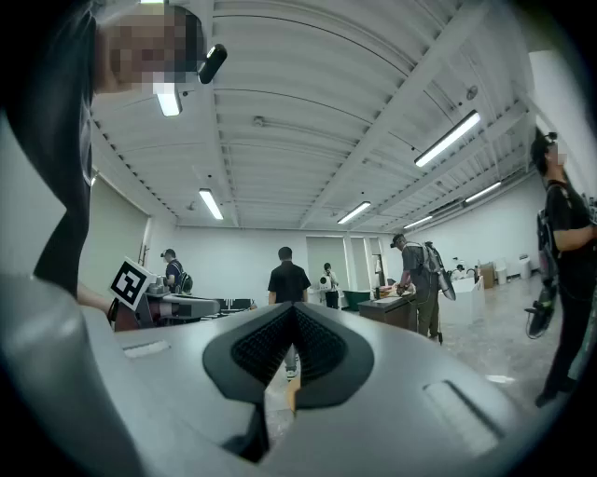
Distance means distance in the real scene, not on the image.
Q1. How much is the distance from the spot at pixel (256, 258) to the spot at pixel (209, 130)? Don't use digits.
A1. three hundred twenty-five centimetres

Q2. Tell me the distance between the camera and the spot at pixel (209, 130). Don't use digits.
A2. one hundred twenty-one centimetres

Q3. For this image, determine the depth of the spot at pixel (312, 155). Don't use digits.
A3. one hundred eighty-nine centimetres

